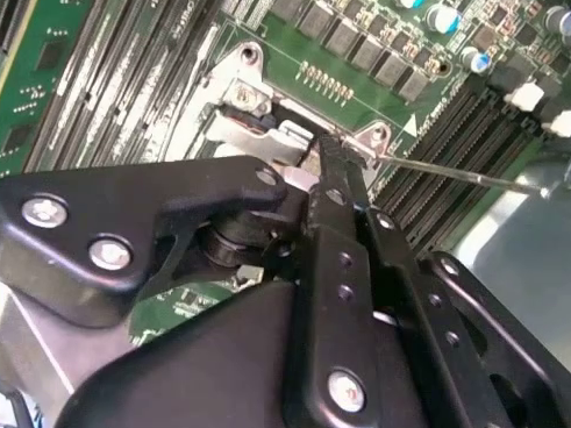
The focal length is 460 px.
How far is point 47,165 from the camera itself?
0.166m

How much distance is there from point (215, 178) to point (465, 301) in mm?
65

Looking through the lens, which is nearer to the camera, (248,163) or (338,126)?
(248,163)

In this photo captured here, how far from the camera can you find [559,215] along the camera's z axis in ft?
0.553

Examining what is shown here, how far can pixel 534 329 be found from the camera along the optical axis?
15.8cm

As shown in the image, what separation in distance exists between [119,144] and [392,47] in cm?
10.2

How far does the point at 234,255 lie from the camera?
0.108 meters

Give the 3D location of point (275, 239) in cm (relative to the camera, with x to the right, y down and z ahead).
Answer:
(-0.2, 0.6, 11.3)

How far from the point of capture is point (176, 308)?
20.9cm

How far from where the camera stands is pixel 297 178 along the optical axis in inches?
5.24

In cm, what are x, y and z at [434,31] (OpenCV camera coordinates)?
(5.1, -6.3, 15.4)

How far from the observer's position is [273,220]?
10.9 centimetres

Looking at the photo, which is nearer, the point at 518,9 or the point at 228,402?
the point at 228,402

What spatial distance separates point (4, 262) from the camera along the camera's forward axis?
0.216 ft

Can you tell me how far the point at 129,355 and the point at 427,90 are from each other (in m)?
0.140

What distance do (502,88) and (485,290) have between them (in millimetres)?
72

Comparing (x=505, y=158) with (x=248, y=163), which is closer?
(x=248, y=163)

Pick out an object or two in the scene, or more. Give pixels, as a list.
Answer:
- thin wire locking lever (458, 175)
